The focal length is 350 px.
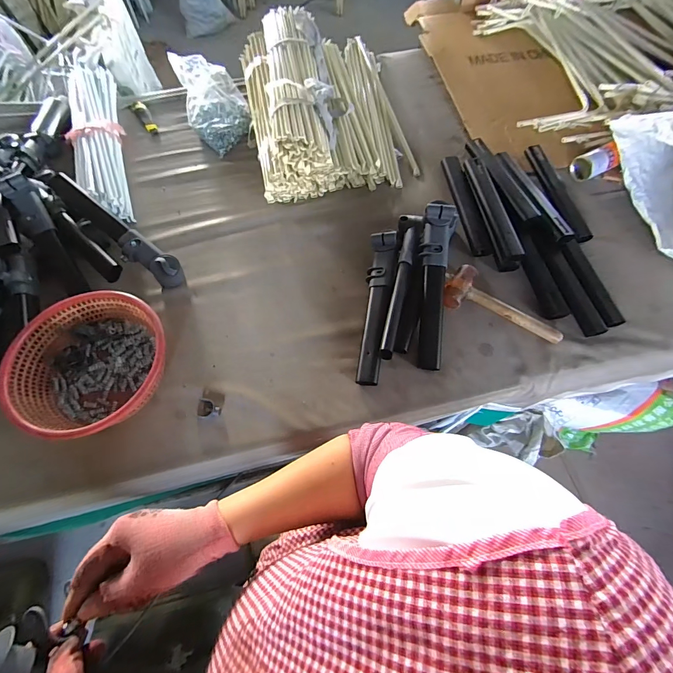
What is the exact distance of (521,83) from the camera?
1.125m

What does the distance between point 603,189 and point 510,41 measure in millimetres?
711

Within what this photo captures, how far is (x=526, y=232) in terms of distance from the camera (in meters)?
0.833

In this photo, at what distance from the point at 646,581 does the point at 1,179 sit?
1230 millimetres

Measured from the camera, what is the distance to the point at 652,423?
115.3cm

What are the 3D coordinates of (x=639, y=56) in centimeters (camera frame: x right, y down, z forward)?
(97.0, -89.0, 112.7)

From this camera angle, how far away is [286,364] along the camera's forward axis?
2.517 ft

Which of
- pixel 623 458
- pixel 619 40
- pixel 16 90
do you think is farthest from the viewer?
pixel 16 90

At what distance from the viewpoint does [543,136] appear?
3.355ft

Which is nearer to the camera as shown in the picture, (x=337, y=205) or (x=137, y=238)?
(x=137, y=238)

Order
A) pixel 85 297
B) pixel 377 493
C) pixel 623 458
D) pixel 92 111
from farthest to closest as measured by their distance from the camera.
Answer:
pixel 623 458 > pixel 92 111 > pixel 85 297 > pixel 377 493

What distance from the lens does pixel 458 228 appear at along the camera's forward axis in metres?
0.887

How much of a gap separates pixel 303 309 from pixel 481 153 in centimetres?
67.2

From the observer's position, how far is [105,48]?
123.6 cm

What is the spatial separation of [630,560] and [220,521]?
30.6cm

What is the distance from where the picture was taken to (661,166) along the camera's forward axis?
3.144 ft

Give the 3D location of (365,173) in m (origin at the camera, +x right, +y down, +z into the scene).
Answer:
(0.078, -0.437, 0.942)

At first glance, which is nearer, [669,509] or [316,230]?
[316,230]

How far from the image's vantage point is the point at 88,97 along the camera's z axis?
43.07 inches

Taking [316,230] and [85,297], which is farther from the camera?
[316,230]

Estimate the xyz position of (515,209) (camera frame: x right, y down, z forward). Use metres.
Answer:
(0.436, -0.308, 0.851)

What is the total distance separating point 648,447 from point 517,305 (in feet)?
3.789

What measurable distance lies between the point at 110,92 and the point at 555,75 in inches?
56.74
